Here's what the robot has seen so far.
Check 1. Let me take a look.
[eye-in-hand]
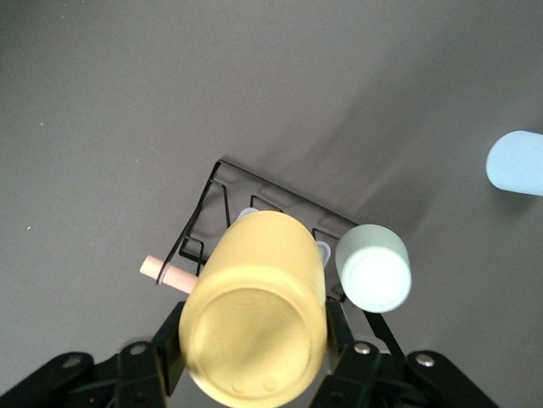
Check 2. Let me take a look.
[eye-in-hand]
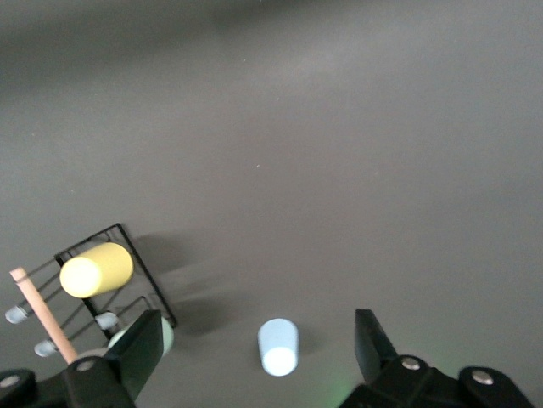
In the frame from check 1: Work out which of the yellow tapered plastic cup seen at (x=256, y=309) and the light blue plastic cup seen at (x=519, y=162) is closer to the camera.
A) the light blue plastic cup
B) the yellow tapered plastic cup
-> B
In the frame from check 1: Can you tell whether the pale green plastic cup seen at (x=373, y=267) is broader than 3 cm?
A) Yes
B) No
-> A
